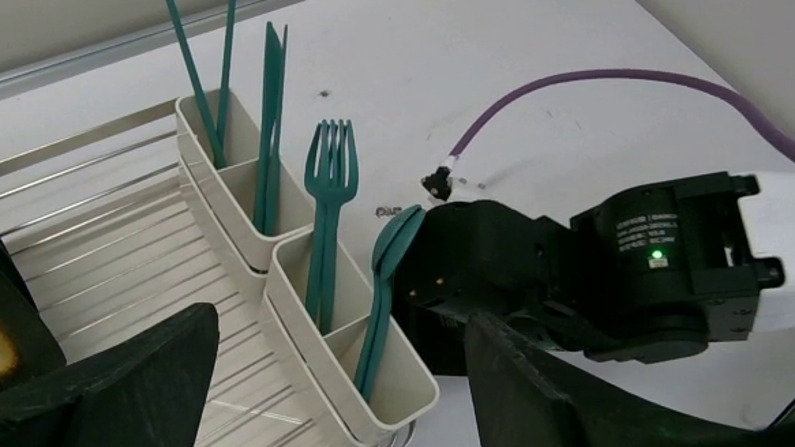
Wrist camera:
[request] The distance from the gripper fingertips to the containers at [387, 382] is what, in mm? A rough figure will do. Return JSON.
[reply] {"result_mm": 195}
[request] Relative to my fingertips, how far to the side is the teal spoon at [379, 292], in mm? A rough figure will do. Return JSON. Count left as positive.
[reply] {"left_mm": -16}
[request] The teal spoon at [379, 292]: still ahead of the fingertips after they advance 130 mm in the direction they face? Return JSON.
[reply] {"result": false}
